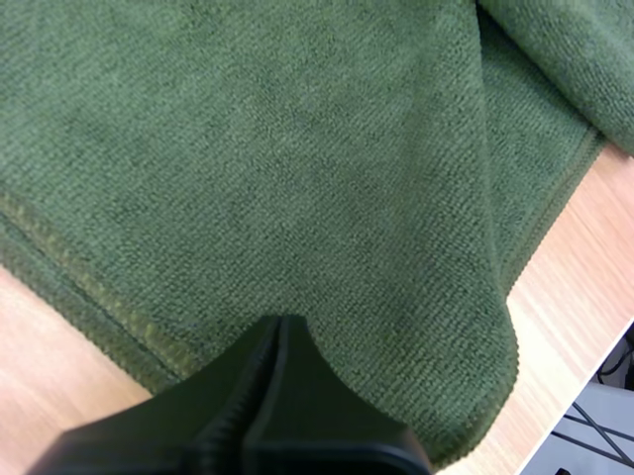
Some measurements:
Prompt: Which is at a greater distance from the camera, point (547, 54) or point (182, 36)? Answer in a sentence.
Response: That's point (547, 54).

